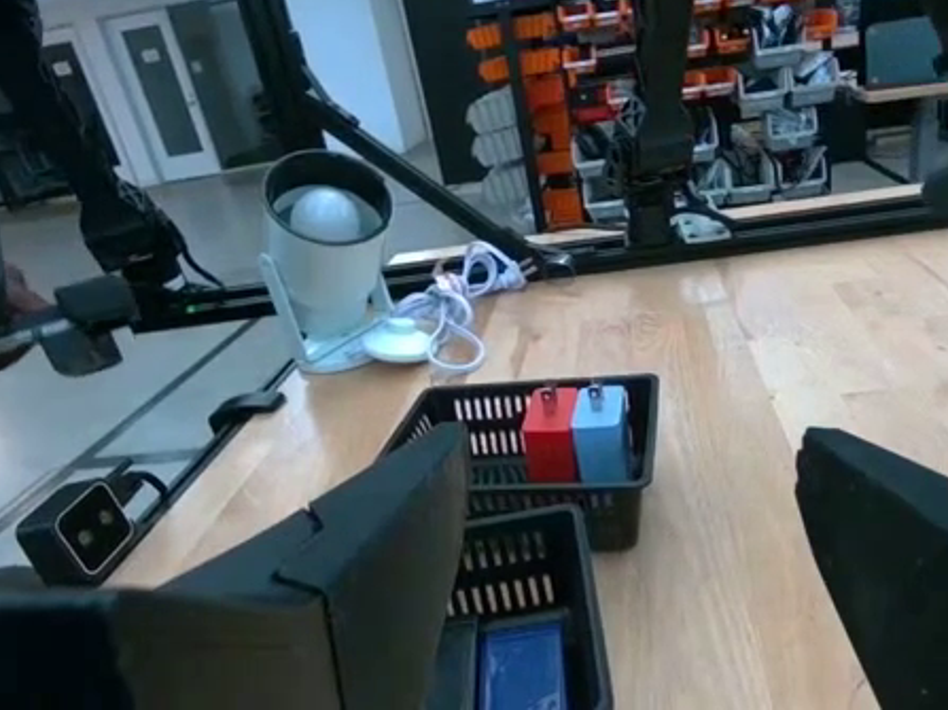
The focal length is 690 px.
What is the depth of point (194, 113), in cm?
471.0
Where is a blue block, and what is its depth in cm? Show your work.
Pixel: (599, 412)
Edges: (573, 434), (628, 434)
Size in pixels = 628 - 573 = 55 px
Actual size: about 3.0 cm
Depth = focal length * actual size / size in pixels = 690 * 3.0 / 55 = 37.6 cm
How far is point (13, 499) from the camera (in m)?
2.14
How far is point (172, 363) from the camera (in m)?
3.01
